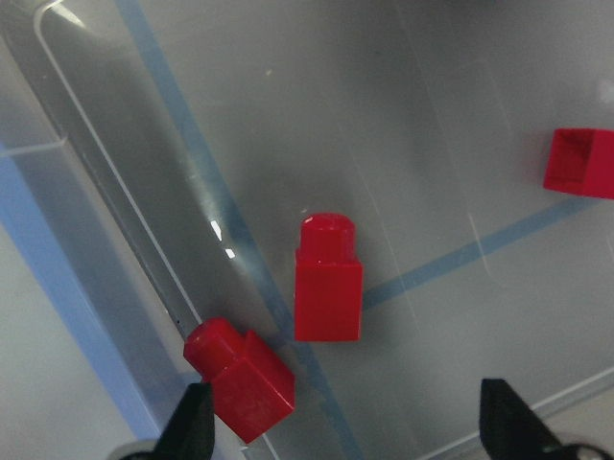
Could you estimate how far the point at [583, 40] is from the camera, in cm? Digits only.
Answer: 22.7
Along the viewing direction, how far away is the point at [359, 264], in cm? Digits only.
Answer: 20.4
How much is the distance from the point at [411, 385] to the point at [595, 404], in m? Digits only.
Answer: 0.117
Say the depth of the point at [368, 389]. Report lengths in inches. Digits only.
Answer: 10.1
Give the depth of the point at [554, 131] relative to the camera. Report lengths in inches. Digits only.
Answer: 9.1
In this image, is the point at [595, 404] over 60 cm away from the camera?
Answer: no
